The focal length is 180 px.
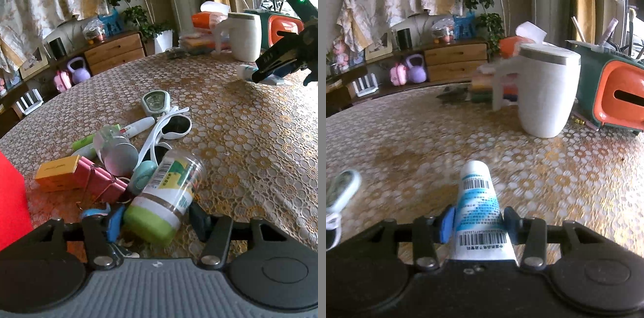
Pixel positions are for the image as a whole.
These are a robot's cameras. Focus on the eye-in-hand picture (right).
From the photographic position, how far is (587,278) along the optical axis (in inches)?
1.62

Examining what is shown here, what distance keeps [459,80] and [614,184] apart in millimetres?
1475

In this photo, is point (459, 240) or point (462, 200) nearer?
point (459, 240)

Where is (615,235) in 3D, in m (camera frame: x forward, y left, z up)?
(0.152, -0.148, -0.083)

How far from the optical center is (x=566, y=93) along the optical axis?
21.9 centimetres

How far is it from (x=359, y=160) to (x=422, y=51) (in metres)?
1.366

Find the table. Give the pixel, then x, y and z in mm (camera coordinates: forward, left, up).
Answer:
(570, 186), at (207, -106, -33)

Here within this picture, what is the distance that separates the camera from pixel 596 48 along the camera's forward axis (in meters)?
0.220

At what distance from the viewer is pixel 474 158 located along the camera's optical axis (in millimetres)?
249

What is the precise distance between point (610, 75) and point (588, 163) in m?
0.154

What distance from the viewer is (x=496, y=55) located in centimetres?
130.3

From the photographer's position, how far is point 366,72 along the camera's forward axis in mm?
1372

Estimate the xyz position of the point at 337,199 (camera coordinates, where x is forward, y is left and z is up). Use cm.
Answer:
(18.3, 20.0, -5.3)

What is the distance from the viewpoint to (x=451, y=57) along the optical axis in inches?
50.62

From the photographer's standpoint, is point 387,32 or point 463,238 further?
point 387,32

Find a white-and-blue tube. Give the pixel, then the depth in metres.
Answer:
[478, 210], 0.124 metres

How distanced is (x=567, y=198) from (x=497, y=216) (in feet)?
0.372

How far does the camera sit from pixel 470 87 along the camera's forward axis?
36.9 centimetres
